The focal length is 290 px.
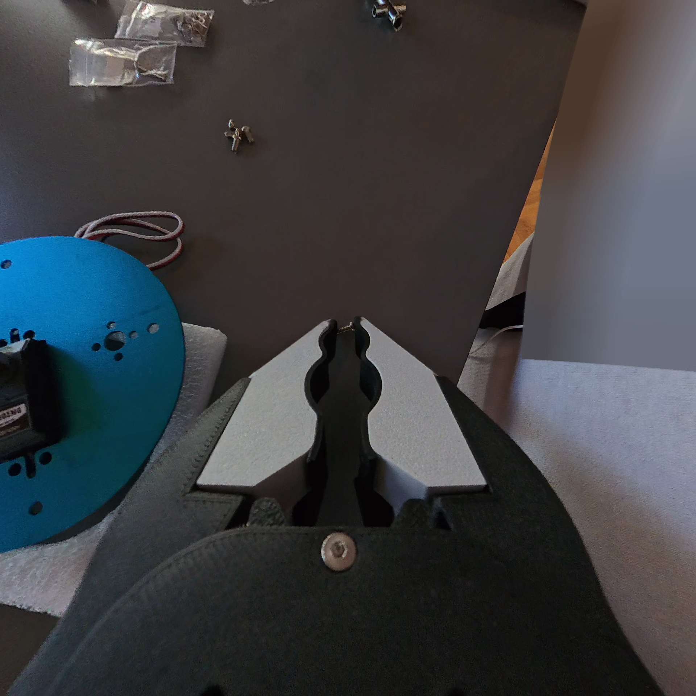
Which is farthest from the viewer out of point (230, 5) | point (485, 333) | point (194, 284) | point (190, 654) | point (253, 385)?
point (230, 5)

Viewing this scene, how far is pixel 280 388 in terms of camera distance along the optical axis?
0.300ft

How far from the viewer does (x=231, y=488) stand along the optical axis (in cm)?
6.4

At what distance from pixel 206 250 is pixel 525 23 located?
0.311 m

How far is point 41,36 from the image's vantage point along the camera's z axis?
0.200 metres

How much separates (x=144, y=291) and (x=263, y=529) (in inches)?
4.45

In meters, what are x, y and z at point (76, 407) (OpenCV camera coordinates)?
(-0.101, 0.022, 0.109)

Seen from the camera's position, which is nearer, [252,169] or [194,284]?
[194,284]

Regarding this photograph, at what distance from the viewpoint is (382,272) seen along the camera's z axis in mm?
167

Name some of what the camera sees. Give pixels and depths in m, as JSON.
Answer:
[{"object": "single small screw", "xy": [344, 328], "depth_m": 0.155}]

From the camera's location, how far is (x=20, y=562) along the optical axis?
0.368 feet

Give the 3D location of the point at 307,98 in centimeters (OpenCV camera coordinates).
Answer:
(-2.8, -17.1, 19.9)

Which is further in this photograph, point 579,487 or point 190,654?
point 579,487

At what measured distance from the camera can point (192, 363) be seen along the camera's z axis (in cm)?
13.3

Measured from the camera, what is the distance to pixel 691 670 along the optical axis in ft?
0.264

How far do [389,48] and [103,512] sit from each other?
329 millimetres

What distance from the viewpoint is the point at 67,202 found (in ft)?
0.545

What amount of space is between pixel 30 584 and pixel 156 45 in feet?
1.034
